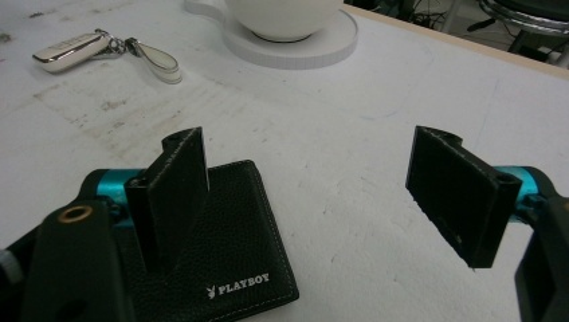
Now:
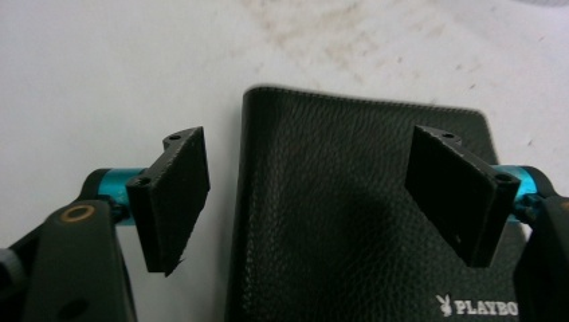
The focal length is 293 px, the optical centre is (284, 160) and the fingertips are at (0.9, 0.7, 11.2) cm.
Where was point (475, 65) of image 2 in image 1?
[268, 124]
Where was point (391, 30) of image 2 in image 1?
[205, 120]
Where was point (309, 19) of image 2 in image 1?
[143, 132]
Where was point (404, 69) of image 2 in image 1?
[213, 144]
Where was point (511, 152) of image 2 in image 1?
[290, 176]
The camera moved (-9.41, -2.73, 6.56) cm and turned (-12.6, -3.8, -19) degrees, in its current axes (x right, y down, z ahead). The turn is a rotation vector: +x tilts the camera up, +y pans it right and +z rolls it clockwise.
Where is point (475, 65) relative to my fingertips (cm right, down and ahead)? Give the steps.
In image 1: (268, 124)
Lens distortion: small
Corrected for the turn = (268, 124) rotated by (12.6, 3.8, 19) degrees = (311, 57)
Disparity in x = 311 − 475 = -164 px
Pixels from centre = 311 − 284 = 27 px
Depth = (focal length × move right − pixels from centre × move ahead) / disparity = (293 × (-9.41) − 27 × 6.56) / (-164) = (-2757.13 − 177.12) / (-164) = -2934.25 / (-164) = 17.9 cm
Right of the camera ≈ 11.8 cm
Down from the camera ≈ -5.9 cm
From the fingertips = (right, down, depth) − fingertips = (11.8, -5.9, 17.9) − (0.9, 0.7, 11.2) = (10.9, -6.6, 6.7) cm
Between the fingers? no
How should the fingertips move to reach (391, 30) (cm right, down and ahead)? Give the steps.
In image 1: (205, 120)
Lens distortion: small
Corrected for the turn = (205, 120) rotated by (12.6, 3.8, 19) degrees = (250, 31)
Disparity in x = 250 − 391 = -141 px
Pixels from centre = 250 − 284 = -34 px
Depth = (focal length × move right − pixels from centre × move ahead) / disparity = (293 × (-9.41) − (-34) × 6.56) / (-141) = (-2757.13 − (-223.04)) / (-141) = -2534.09 / (-141) = 18.0 cm
Right of the camera = (x − centre x) × depth / focal length = (391 − 284) × 18.0 / 293 = 6.6 cm
Down from the camera = (y − centre y) × depth / focal length = (30 − 160) × 18.0 / 293 = -8.0 cm
From the fingertips = (right, down, depth) − fingertips = (6.6, -8.0, 18.0) − (0.9, 0.7, 11.2) = (5.7, -8.7, 6.8) cm
Between the fingers? no
